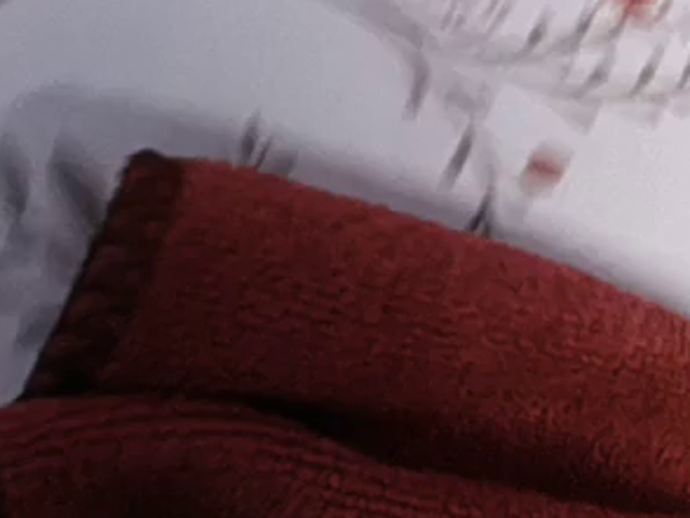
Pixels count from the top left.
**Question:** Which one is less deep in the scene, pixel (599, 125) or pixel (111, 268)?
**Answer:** Pixel (111, 268).

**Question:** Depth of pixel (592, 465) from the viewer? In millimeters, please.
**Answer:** 101 mm.

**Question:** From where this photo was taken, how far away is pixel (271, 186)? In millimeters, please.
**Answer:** 85 mm.

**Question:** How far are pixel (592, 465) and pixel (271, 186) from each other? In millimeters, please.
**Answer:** 57 mm.

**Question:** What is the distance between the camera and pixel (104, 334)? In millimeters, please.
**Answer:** 82 mm.

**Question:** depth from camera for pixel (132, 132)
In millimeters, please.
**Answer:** 88 mm.

